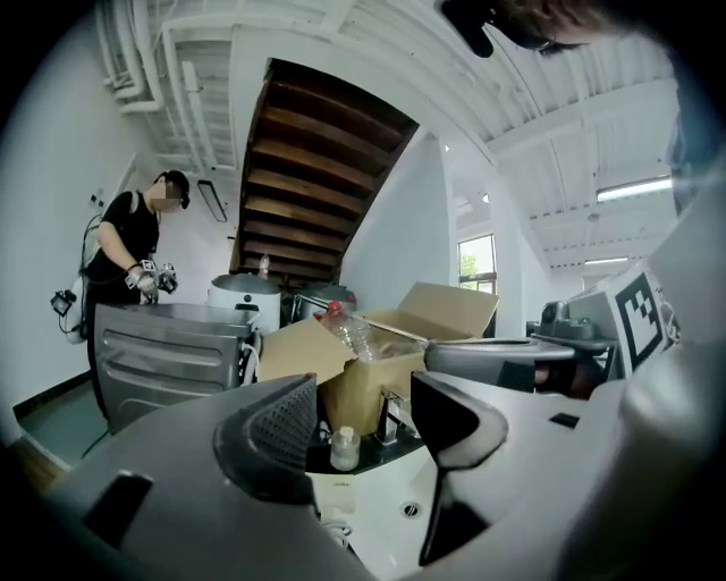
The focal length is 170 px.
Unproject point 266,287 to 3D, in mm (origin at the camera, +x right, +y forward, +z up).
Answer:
(-697, 1110, 17)

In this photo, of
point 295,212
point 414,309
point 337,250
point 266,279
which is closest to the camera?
point 414,309

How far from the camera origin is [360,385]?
428mm

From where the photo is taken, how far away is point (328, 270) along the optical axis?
8.061 ft

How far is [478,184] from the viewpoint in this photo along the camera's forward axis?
4.989 ft

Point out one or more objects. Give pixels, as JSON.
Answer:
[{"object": "white basin", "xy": [386, 521]}]

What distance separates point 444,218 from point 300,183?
1290 millimetres

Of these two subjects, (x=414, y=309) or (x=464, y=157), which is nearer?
(x=414, y=309)

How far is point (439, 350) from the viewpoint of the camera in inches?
4.79

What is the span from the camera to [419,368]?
0.480m

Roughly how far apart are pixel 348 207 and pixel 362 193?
0.202m

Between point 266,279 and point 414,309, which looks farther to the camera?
point 266,279

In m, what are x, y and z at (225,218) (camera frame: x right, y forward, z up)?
(-2.423, 2.361, 1.247)

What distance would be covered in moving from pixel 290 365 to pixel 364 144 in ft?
5.529

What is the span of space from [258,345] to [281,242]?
174.1 centimetres

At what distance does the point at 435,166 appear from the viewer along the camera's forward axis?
1108 millimetres

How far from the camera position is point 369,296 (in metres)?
1.741

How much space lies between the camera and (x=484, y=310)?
2.293ft
